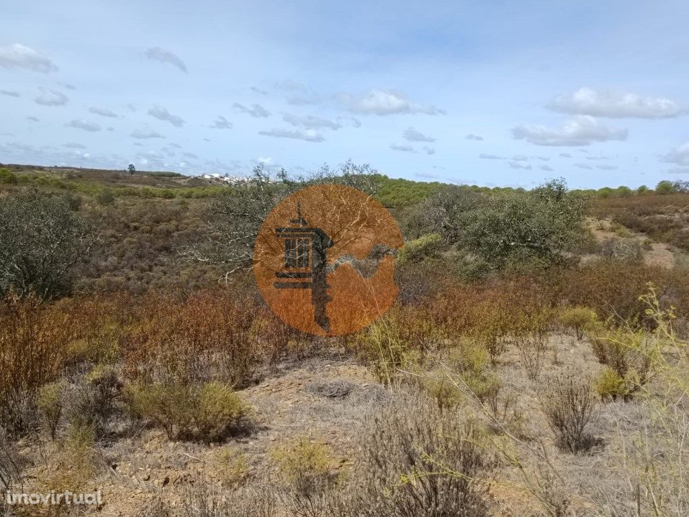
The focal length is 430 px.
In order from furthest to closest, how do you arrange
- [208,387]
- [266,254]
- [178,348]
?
1. [266,254]
2. [178,348]
3. [208,387]

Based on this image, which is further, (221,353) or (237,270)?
(237,270)

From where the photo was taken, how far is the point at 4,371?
3.77 m

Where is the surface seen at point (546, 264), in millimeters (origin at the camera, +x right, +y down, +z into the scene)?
(5624, 178, 12109)

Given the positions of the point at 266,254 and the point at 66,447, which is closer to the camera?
the point at 66,447

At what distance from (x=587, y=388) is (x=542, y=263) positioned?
29.9 feet

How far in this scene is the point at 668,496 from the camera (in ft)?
6.84

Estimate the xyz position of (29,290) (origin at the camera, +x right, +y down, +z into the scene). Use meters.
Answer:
(-8.31, 0.84, 11.45)

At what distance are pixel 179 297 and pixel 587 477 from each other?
8725 millimetres

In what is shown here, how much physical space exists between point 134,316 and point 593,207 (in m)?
26.0

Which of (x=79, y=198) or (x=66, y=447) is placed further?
(x=79, y=198)

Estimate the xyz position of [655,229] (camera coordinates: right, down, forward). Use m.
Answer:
(15.42, -1.42, 21.50)

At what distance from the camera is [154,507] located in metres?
2.70

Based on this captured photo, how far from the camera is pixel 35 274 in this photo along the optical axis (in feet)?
41.4

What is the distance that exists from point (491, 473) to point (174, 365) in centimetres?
333

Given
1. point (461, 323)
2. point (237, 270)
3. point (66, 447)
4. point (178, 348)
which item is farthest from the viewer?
point (237, 270)

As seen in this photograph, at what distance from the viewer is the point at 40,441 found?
3559 millimetres

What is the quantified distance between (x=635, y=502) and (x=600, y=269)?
904 cm

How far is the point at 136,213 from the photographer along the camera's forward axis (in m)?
22.7

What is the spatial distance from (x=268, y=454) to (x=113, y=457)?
47.0 inches

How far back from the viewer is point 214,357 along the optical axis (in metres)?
5.48

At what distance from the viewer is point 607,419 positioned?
12.9 feet

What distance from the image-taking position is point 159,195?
106 feet
